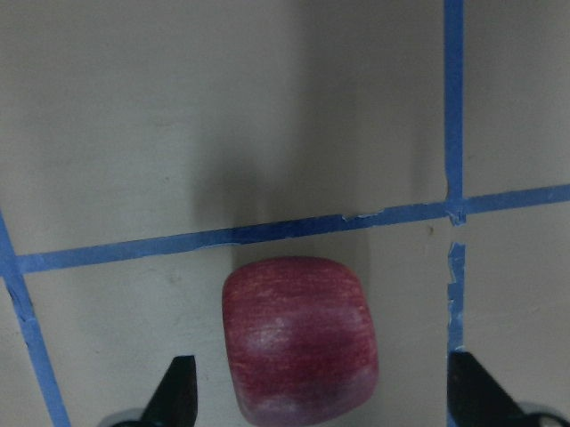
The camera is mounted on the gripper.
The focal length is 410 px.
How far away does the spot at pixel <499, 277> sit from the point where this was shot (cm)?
24 centimetres

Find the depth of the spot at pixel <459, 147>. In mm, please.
217 millimetres

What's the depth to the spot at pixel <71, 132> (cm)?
20 centimetres

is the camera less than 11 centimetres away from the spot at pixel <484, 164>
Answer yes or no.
No

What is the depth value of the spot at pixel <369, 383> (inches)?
7 inches

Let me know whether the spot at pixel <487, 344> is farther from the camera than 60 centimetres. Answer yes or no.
No

